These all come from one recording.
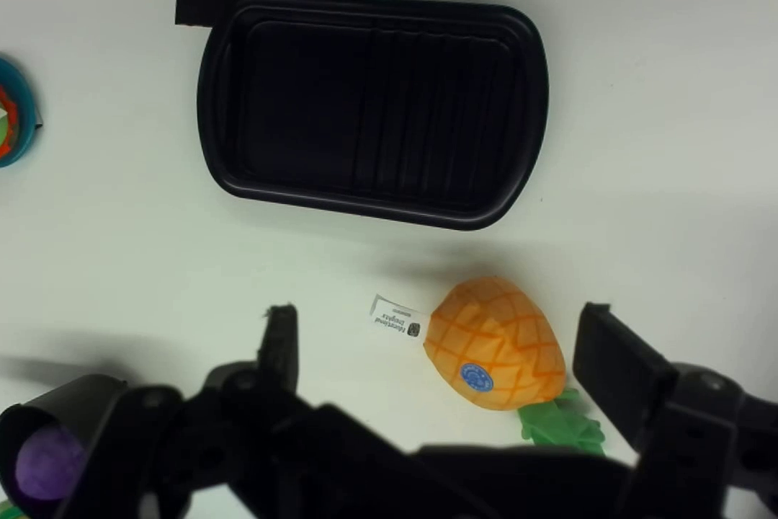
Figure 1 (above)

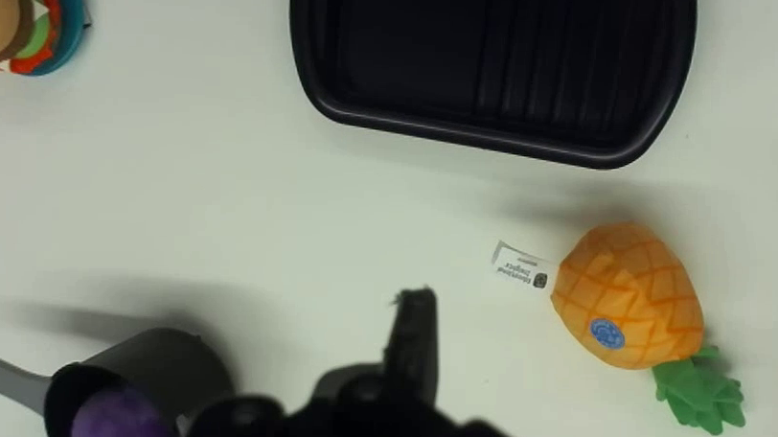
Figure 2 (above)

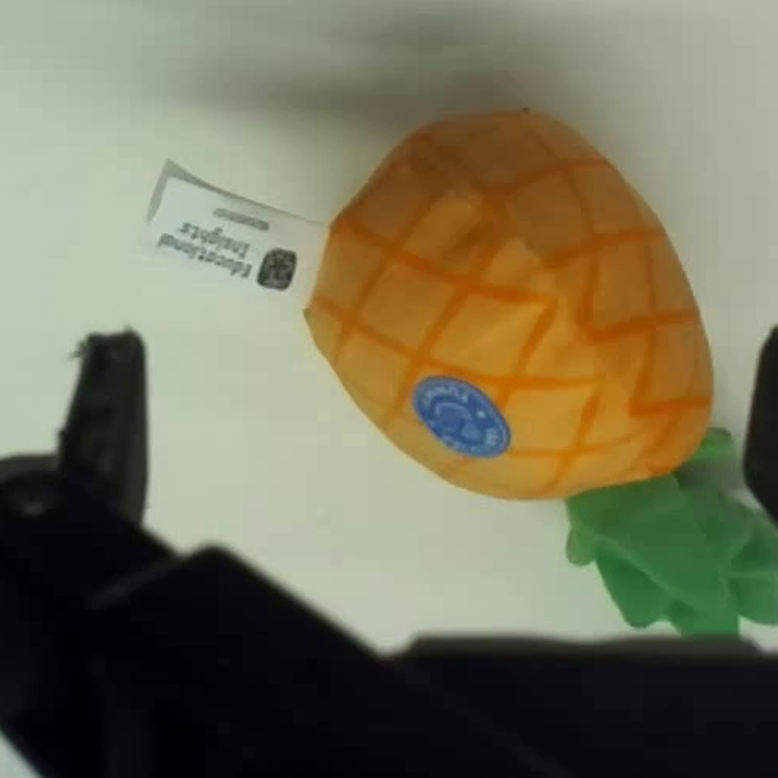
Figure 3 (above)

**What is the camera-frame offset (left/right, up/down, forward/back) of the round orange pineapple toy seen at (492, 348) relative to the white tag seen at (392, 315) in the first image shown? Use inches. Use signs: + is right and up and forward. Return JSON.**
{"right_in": 1.9, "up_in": -0.3, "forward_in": -4.4}

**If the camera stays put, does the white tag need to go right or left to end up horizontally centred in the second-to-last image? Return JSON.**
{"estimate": "left"}

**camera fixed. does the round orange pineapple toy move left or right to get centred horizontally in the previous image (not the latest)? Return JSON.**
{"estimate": "left"}

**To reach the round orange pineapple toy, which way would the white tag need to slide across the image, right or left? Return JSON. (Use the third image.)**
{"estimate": "right"}

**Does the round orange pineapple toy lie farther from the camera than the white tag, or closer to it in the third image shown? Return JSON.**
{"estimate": "closer"}

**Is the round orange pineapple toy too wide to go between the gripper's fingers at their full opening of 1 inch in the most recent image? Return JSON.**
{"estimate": true}

